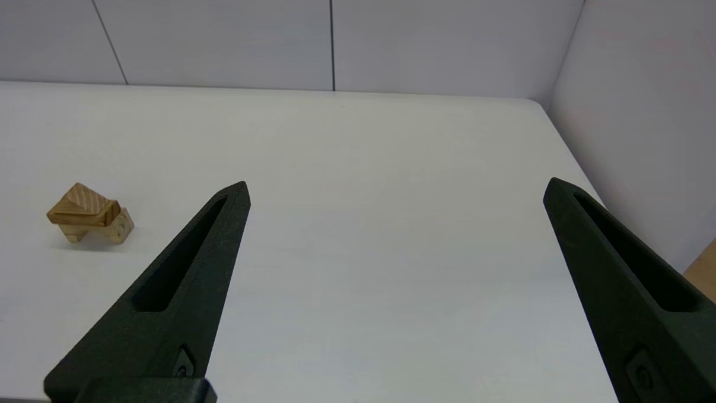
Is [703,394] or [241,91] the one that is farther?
[241,91]

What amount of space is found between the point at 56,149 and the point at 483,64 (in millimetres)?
663

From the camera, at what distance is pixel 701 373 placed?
6.2 centimetres

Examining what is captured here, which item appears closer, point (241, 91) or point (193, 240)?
point (193, 240)

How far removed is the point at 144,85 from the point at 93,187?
30.6 centimetres

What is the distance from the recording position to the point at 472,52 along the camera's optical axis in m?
0.625

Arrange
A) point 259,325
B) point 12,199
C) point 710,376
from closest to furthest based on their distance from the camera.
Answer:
point 710,376 → point 259,325 → point 12,199

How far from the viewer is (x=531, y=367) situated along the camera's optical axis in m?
0.303

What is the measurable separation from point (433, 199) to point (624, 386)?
385mm

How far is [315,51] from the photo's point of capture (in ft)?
2.104

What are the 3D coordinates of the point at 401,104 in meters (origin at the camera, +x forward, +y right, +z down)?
(0.653, 0.074, -0.164)

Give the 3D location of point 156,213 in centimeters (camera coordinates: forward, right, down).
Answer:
(44.3, -23.3, 1.4)

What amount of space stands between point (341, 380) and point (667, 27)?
1.630 feet

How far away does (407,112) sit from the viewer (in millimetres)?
634

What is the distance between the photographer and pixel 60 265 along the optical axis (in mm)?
382

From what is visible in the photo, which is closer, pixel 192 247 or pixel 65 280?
pixel 192 247

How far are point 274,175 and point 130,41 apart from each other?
0.395 metres

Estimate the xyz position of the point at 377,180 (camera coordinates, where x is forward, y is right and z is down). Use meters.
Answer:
(0.492, 0.025, -0.027)

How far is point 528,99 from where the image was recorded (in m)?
0.671

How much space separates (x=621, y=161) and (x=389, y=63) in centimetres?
37.3

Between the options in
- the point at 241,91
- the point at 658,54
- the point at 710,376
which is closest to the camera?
the point at 710,376

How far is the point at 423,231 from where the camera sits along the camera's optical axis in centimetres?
42.0

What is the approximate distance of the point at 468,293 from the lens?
0.358 metres
